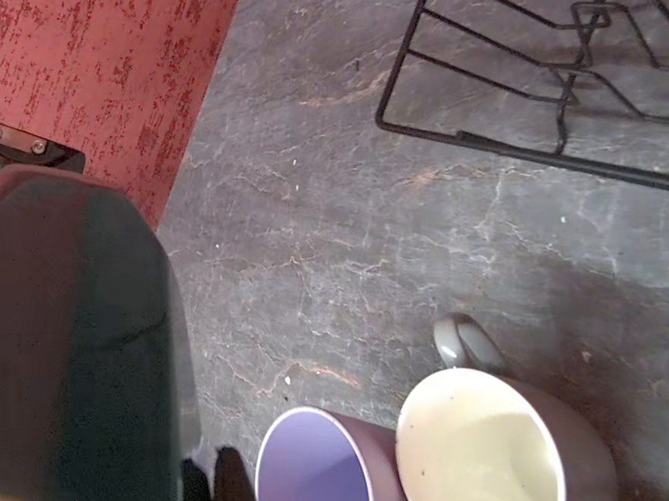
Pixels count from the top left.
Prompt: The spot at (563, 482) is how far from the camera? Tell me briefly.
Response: The camera sees the spot at (563, 482) at a depth of 26.7 centimetres.

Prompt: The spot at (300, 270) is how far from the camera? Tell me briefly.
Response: The camera sees the spot at (300, 270) at a depth of 53.4 centimetres.

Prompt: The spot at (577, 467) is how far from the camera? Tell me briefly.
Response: The camera sees the spot at (577, 467) at a depth of 28.6 centimetres.

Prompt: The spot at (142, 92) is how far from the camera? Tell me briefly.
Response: The camera sees the spot at (142, 92) at a depth of 71.7 centimetres.

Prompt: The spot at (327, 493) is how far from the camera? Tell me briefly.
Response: The camera sees the spot at (327, 493) at a depth of 37.1 centimetres.

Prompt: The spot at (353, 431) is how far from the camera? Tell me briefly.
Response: The camera sees the spot at (353, 431) at a depth of 31.4 centimetres.

